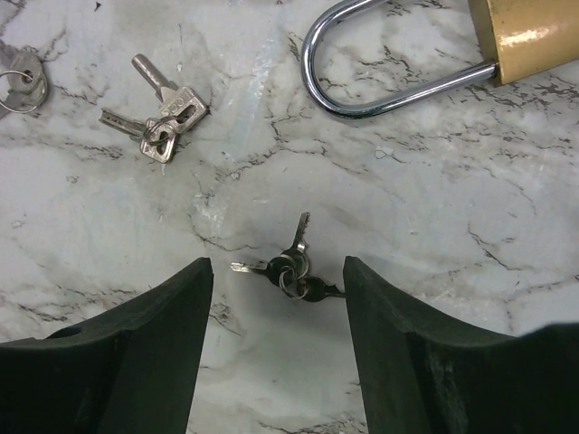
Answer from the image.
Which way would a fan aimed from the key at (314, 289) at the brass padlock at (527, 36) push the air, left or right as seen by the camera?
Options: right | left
right
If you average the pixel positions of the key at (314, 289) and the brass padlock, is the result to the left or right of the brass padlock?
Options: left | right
left
